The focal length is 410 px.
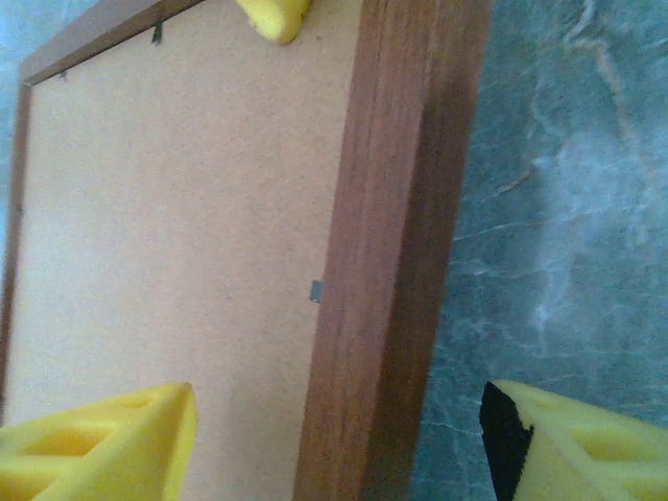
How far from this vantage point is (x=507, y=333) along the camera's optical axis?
0.396 ft

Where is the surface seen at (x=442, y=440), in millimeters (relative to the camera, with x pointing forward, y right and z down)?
(130, 36, 61)

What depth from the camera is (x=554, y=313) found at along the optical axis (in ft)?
0.37

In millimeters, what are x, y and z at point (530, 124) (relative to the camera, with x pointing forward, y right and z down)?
(119, 59, -37)

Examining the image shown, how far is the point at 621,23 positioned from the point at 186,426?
15.0 cm

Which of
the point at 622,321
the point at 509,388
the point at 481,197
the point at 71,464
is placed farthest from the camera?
the point at 481,197

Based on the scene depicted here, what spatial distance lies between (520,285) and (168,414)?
0.323 ft

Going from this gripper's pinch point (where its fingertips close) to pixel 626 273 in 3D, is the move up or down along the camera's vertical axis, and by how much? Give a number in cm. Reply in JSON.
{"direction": "up", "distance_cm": 2.9}

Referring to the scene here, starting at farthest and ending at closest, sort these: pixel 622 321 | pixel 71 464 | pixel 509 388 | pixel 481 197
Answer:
pixel 481 197
pixel 622 321
pixel 509 388
pixel 71 464

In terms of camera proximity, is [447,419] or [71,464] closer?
[71,464]

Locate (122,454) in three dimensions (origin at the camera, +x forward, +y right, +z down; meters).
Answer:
(0.068, -0.034, 0.034)

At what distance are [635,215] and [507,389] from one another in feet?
0.20

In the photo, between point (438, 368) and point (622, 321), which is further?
point (438, 368)

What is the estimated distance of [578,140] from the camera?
4.41 inches

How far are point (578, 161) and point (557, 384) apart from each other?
0.06 metres

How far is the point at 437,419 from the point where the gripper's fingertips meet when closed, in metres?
0.05

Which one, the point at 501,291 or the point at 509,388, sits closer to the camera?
the point at 509,388

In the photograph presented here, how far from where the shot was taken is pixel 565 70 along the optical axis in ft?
0.38

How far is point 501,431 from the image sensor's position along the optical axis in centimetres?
8.2

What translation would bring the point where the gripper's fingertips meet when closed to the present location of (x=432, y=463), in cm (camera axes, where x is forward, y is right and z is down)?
(3.8, 3.2, 3.4)

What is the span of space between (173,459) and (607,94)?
14.0 centimetres

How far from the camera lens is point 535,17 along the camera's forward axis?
11.9cm

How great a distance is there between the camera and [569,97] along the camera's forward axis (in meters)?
0.11

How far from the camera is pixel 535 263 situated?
0.12 metres

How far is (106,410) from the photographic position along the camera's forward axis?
77 mm

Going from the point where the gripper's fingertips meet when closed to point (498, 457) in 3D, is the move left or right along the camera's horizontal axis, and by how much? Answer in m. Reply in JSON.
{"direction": "right", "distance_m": 0.034}
